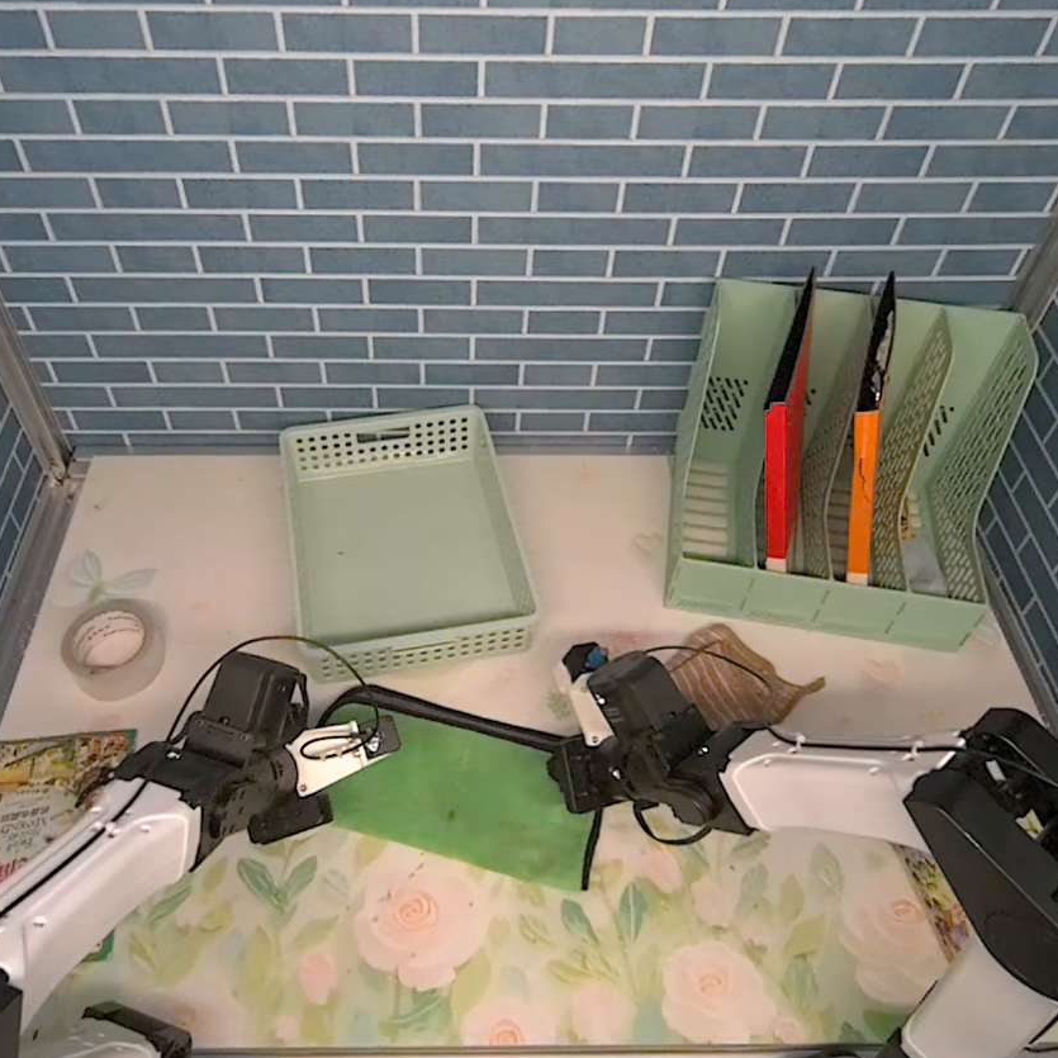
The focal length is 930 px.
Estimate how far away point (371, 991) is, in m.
0.814
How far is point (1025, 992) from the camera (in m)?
0.498
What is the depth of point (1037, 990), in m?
0.490
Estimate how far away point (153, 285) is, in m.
1.073
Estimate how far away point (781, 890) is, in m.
0.875
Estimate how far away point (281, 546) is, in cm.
113.9
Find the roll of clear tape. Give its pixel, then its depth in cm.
(115, 650), 103.0 cm
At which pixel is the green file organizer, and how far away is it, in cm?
(855, 445), 86.4 cm
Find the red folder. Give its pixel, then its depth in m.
(782, 426), 0.880 m
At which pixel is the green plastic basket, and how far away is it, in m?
(404, 554), 1.127 m
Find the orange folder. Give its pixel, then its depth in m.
(869, 414), 0.849 m
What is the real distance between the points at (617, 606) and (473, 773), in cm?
27.6
